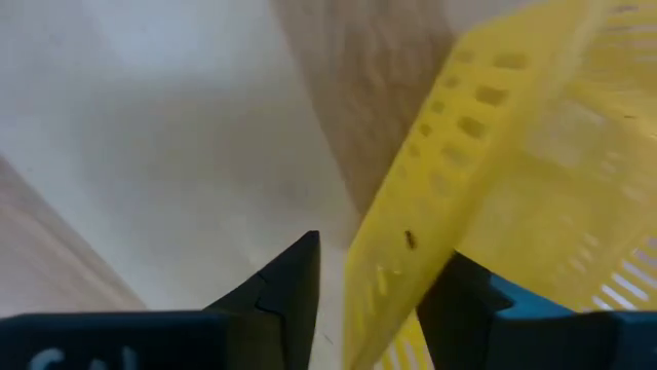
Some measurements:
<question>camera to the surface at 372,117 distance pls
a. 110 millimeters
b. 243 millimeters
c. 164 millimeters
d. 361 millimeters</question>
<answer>a</answer>
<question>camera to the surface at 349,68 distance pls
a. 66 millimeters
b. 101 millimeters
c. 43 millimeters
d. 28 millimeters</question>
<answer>b</answer>
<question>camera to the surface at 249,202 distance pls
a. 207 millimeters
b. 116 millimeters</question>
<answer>b</answer>
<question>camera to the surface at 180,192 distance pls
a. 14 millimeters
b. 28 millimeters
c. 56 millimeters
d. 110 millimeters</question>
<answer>d</answer>
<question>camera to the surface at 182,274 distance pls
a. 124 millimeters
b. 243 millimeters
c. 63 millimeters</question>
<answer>a</answer>
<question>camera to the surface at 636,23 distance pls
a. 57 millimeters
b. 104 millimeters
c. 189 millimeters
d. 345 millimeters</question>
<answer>b</answer>
